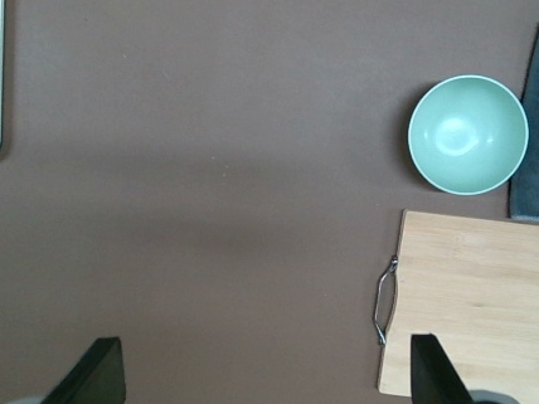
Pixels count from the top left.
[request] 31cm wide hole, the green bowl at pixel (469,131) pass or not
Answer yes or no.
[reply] yes
